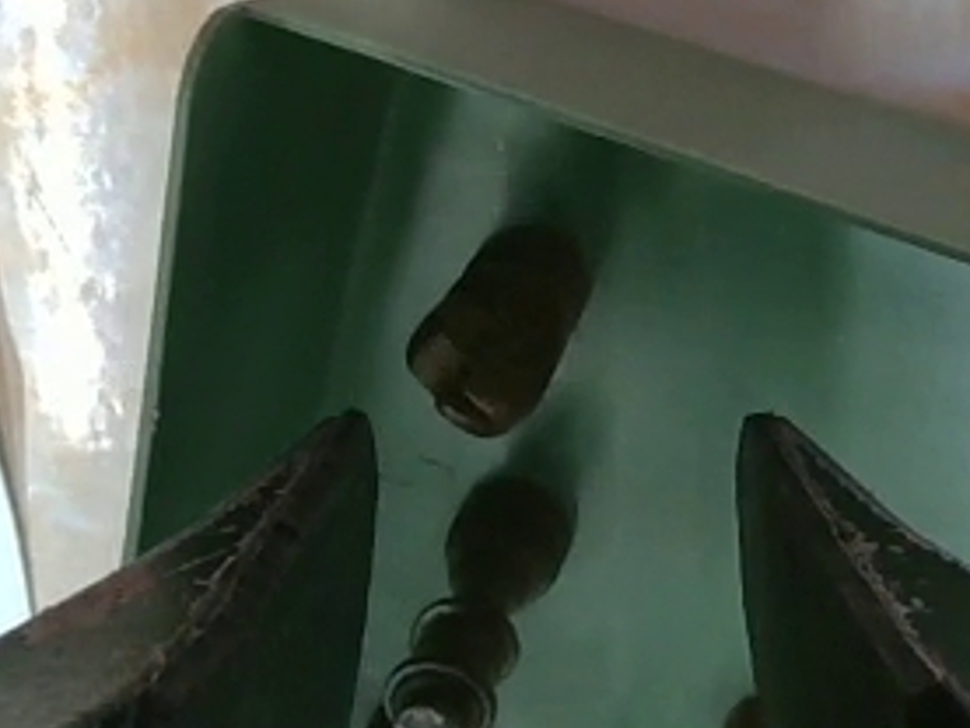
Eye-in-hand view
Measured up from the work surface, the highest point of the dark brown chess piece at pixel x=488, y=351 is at 3.9cm.
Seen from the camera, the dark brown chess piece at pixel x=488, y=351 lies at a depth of 15.8cm.
